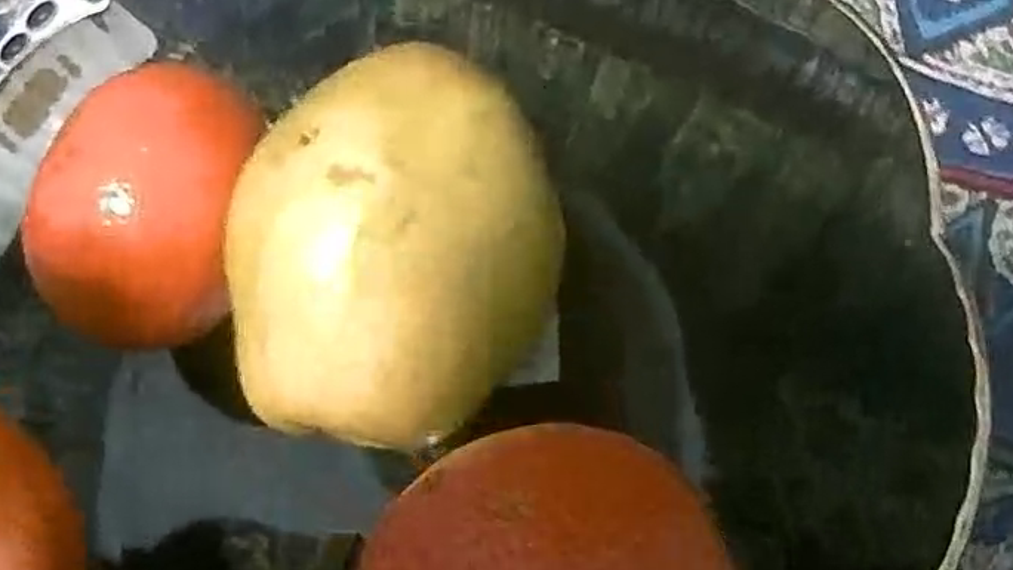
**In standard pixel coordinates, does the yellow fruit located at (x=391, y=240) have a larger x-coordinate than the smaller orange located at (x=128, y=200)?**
Yes.

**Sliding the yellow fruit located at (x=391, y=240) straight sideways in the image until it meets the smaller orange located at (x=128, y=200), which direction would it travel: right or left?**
Left.

